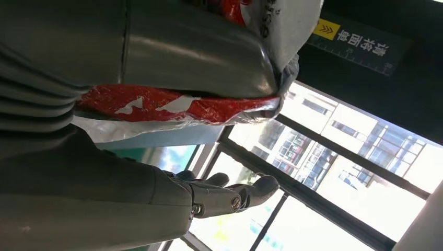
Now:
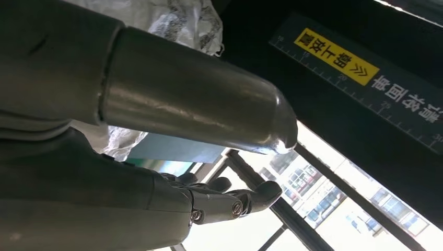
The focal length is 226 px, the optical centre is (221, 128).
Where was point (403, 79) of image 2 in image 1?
[358, 29]
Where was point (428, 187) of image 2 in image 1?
[386, 100]
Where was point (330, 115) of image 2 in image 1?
[312, 67]
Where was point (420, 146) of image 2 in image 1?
[377, 74]
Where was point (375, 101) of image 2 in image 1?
[342, 49]
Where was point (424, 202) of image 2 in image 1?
[386, 111]
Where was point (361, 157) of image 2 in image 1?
[339, 92]
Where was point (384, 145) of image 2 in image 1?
[353, 79]
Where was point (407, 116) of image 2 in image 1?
[365, 55]
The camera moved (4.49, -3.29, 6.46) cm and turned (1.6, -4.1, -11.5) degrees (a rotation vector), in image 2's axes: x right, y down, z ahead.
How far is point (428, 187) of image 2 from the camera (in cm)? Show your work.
Match in image 1: (386, 100)
Lens distortion: small
Corrected for the turn = (386, 100) rotated by (-1.6, 4.1, 11.5) degrees = (414, 142)
Shift in y = 142 - 187 = -45 px
Pixels from centre = 142 - 128 = 14 px
Depth = (focal length * move down - pixels from centre * move ahead) / shift = (226 * (-3.29) - 14 * 6.46) / (-45) = (-743.54 - 90.44) / (-45) = -833.98 / (-45) = 18.5 cm
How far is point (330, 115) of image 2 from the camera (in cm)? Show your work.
Match in image 1: (312, 67)
Lens distortion: small
Corrected for the turn = (312, 67) rotated by (-1.6, 4.1, 11.5) degrees = (341, 93)
Shift in y = 93 - 115 = -22 px
Pixels from centre = 93 - 128 = -35 px
Depth = (focal length * move down - pixels from centre * move ahead) / shift = (226 * (-3.29) - (-35) * 6.46) / (-22) = (-743.54 - (-226.1)) / (-22) = -517.44 / (-22) = 23.5 cm
